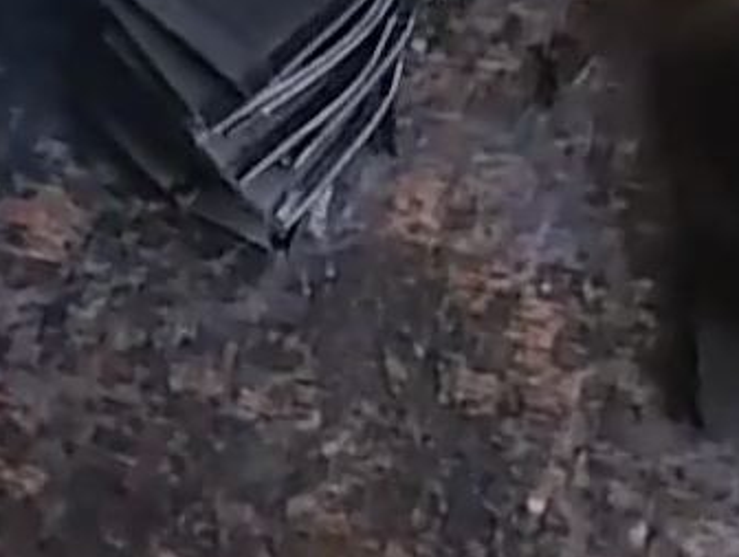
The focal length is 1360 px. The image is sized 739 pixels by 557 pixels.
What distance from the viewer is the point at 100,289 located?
12.12 inches

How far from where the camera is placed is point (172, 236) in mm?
314

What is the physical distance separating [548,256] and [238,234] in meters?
0.071

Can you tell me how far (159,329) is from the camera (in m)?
0.306

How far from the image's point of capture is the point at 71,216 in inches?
12.41

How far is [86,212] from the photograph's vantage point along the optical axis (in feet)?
1.036

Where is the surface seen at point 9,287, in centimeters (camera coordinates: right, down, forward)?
(-8.3, 0.2, 30.7)

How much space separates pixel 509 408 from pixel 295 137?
0.075 metres

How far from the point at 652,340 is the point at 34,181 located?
5.80 inches

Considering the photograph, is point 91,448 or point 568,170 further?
point 568,170

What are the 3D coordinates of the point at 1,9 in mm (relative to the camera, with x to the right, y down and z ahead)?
(-95, -69, 340)

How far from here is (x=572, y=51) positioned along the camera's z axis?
1.115ft

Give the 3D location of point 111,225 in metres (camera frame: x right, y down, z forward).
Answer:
(-0.061, -0.012, 0.315)

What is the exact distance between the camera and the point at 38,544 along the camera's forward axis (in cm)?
28.5

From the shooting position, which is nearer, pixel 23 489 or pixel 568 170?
pixel 23 489

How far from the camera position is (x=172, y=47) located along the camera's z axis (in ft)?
0.948

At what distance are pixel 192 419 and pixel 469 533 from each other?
64 mm

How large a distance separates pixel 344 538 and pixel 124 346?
6.5 centimetres

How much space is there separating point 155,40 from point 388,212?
0.069 m

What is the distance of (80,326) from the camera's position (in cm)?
30.4

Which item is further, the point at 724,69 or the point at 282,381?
the point at 724,69
